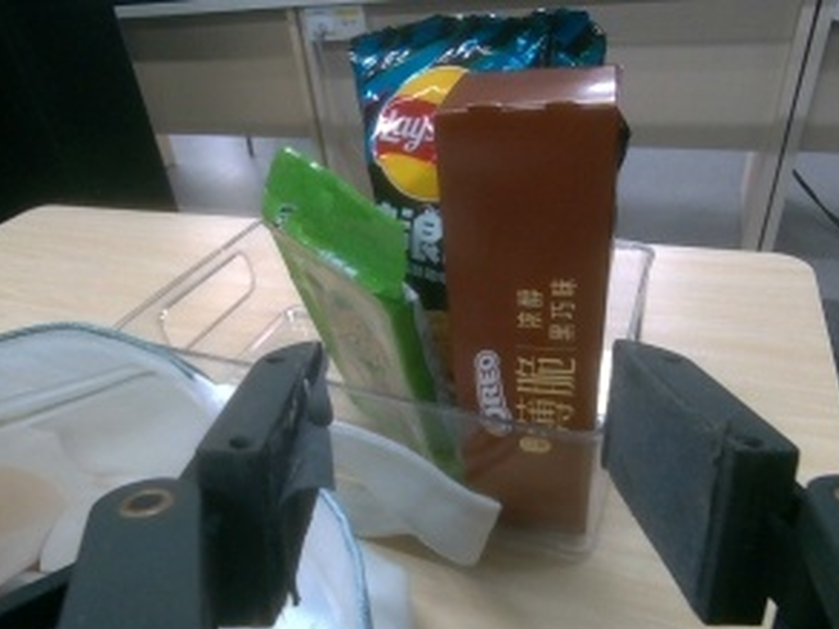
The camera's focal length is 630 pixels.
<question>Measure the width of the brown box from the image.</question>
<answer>5.1cm.</answer>
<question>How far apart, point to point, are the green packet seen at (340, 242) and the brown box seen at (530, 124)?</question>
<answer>9.3cm.</answer>
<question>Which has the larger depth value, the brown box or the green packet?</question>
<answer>The green packet.</answer>
